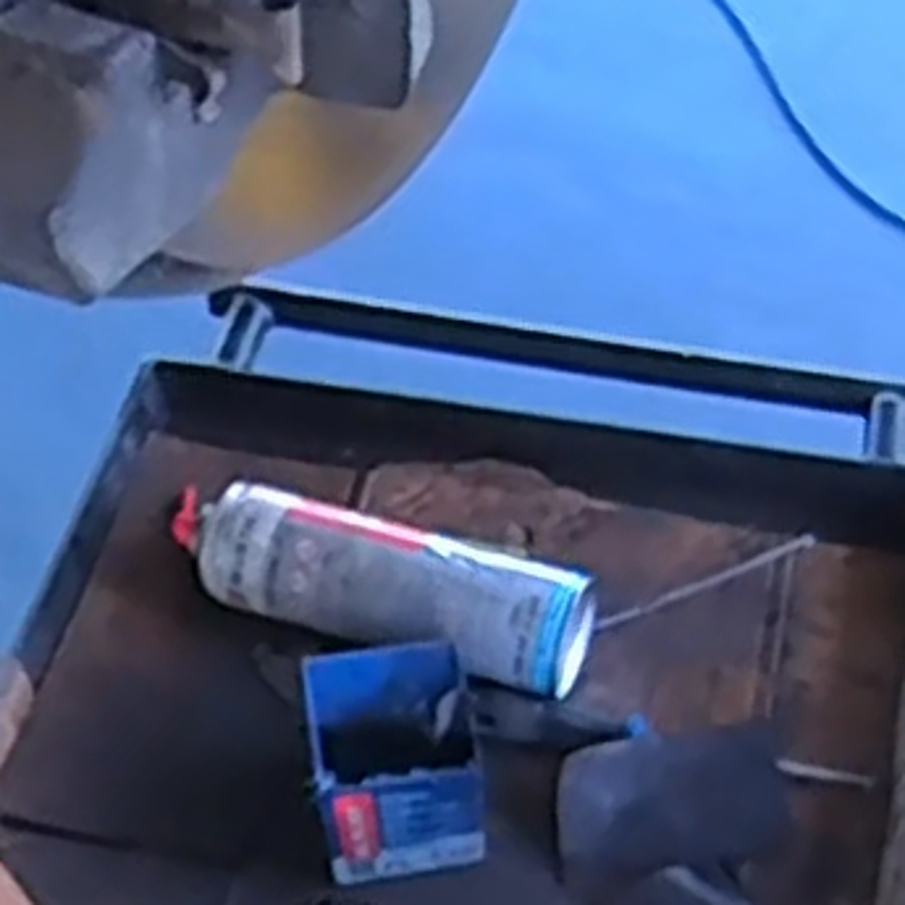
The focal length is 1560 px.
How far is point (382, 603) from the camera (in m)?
0.79
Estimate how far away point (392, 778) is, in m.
0.70
